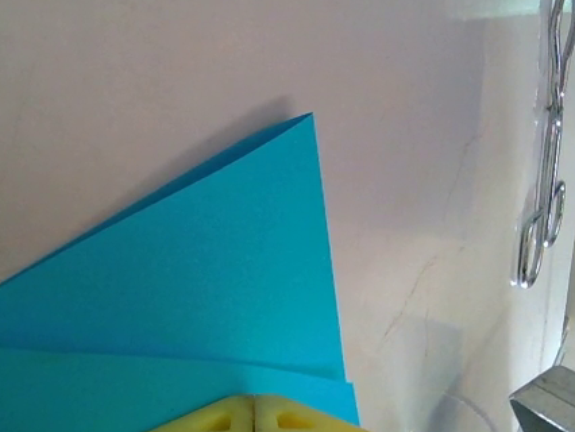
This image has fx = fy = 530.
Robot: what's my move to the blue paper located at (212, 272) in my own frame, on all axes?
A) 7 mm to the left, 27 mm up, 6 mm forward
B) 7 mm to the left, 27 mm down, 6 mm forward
A

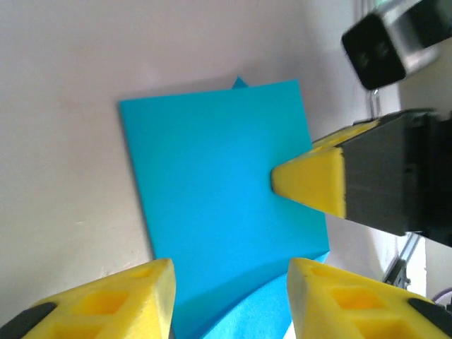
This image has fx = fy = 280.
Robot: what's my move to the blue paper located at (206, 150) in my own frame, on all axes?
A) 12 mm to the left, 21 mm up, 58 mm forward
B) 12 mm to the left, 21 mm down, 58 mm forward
A

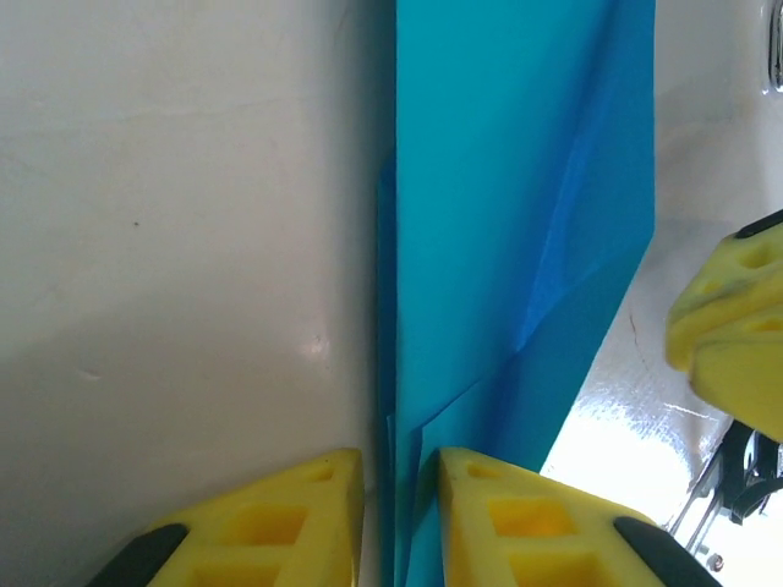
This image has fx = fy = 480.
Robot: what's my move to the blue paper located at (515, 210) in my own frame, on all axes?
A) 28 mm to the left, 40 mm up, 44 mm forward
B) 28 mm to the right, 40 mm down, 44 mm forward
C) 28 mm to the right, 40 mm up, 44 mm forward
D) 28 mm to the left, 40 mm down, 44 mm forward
C

